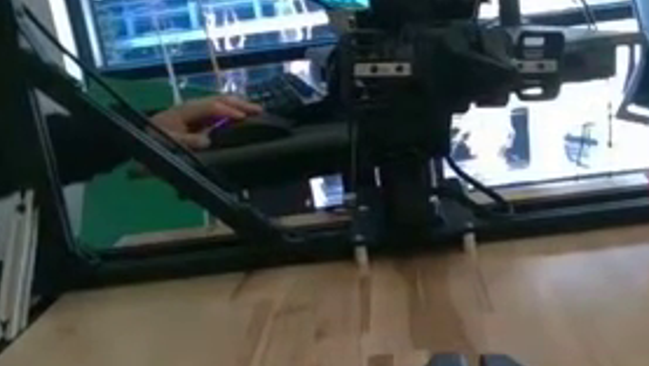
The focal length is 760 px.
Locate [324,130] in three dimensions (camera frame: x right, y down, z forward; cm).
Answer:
(0.3, -7.0, 106.4)

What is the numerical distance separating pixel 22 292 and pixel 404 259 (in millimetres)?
351

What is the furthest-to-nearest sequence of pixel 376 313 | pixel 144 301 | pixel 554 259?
pixel 144 301
pixel 554 259
pixel 376 313

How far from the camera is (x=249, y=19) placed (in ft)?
9.48

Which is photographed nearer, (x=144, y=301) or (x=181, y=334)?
(x=181, y=334)

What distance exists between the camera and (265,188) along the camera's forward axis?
1064 millimetres

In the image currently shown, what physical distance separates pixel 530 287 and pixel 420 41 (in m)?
0.22

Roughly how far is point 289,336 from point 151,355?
0.11 meters

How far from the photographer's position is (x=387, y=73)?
599mm

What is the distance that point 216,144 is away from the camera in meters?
1.07

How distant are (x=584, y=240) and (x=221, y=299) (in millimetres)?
346

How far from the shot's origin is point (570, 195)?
0.78m

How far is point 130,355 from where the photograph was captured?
61.5 centimetres

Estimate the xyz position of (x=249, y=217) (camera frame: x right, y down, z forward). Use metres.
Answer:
(-0.073, 0.035, 0.776)

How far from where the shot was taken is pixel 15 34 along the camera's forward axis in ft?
2.39

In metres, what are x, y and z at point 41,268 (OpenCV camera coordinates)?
(-0.277, 0.086, 0.778)

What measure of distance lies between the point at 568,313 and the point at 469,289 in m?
0.10

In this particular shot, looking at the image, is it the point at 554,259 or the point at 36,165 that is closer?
the point at 554,259

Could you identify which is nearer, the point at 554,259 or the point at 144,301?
the point at 554,259

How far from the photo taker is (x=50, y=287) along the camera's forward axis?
2.570ft

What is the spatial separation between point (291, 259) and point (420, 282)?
0.507ft

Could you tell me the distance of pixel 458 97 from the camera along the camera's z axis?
1.922 feet

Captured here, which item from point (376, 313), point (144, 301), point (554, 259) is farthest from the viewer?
point (144, 301)
